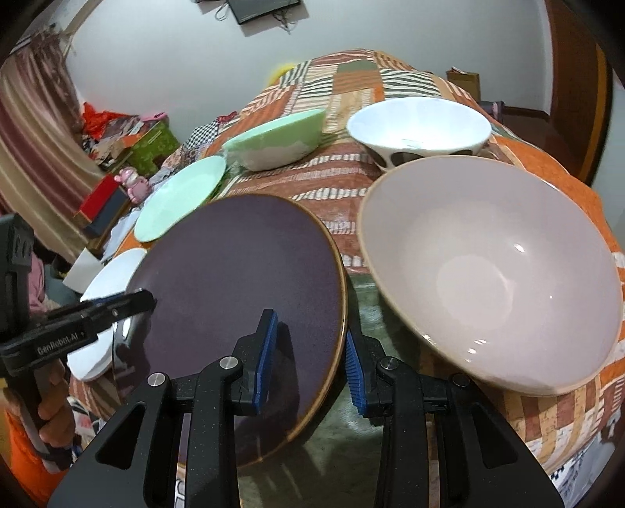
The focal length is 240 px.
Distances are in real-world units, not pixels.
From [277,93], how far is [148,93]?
5.162 feet

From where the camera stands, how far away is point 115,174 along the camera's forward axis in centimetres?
126.1

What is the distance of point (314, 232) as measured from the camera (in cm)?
13.5

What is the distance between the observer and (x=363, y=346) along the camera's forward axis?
88 millimetres

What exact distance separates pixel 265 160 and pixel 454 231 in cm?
21.5

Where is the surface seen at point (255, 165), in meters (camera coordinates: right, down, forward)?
(-0.061, -0.114, 0.275)

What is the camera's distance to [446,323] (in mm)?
107

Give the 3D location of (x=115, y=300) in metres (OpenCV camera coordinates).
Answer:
(-0.147, 0.031, 0.142)

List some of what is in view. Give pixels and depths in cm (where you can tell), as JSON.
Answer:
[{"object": "orange sleeve", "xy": [30, 467]}, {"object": "large pale pink bowl", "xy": [488, 266], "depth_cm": 12.0}, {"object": "dark purple plate", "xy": [242, 266], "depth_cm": 15.2}]

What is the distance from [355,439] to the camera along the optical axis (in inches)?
3.34

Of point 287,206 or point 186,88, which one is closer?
point 287,206

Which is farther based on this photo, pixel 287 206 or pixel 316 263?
pixel 287 206

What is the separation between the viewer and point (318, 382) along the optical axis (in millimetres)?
93

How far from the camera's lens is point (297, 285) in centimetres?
12.7

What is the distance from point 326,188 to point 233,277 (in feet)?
0.38

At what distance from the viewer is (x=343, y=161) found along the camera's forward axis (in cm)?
23.6

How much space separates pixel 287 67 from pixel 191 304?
64.17 inches

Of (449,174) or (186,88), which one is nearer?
(449,174)
